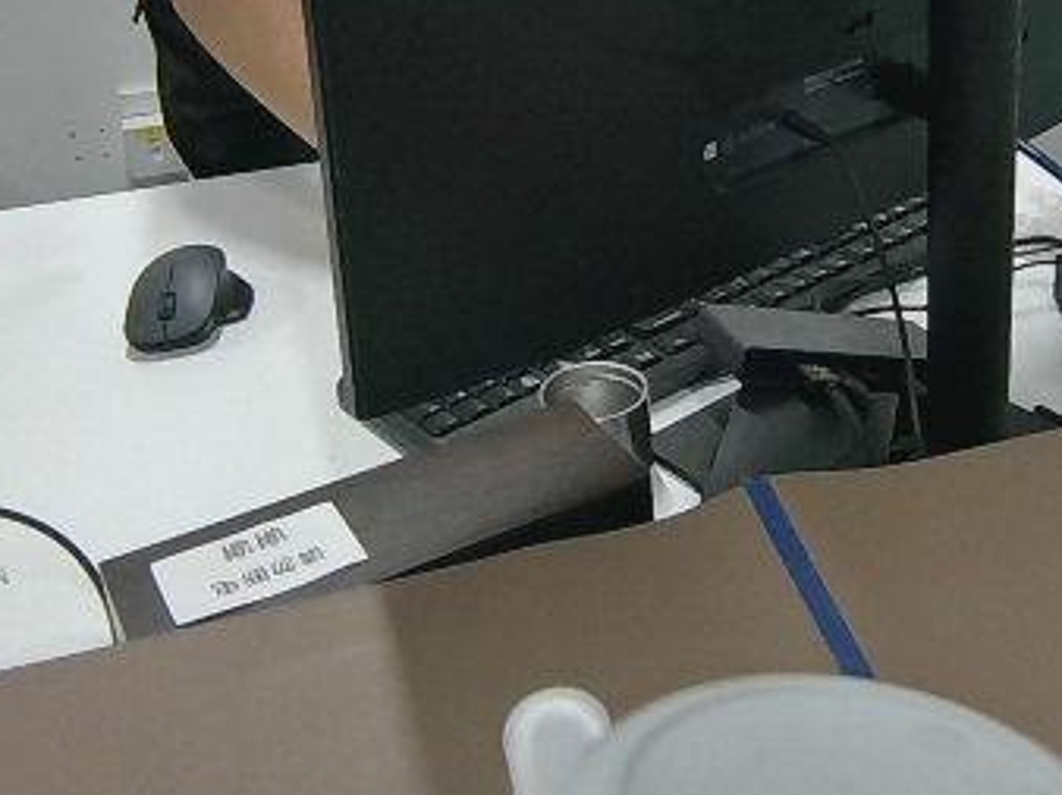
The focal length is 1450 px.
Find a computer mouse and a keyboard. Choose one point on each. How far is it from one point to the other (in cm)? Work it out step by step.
Computer mouse: at (186, 293), depth ≈ 92.6 cm
Keyboard: at (827, 274), depth ≈ 91.4 cm
Gap in the image plane ≈ 40.7 cm
Depth gap = 92.6 − 91.4 = 1.2 cm
Total distance = √(gap in the image plane² + depth gap²) = √(40.7² + 1.2²) = 40.7 cm
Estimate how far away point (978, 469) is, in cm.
58.3
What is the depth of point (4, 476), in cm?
79.7
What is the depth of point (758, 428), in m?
0.723
